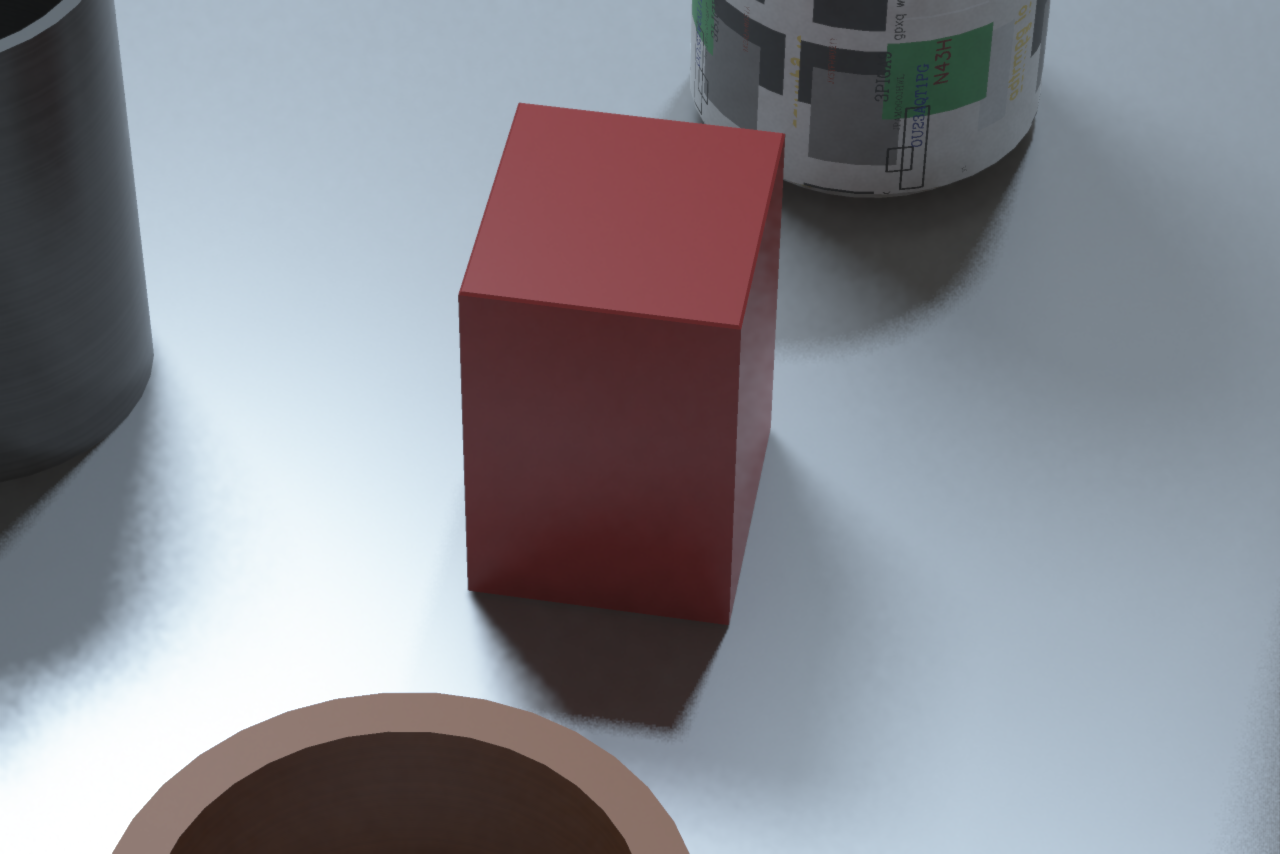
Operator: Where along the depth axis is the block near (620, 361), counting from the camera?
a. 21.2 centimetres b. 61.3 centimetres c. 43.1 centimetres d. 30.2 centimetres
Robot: b.
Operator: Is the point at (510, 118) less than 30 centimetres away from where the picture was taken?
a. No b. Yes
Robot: a.
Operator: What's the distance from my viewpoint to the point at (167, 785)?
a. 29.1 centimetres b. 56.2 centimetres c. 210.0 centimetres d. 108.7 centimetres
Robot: b.
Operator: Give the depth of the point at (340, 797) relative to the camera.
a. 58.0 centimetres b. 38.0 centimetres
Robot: a.
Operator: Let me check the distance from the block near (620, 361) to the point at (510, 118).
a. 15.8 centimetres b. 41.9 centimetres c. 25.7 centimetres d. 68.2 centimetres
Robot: a.
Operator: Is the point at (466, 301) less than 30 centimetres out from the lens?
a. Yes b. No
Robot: b.
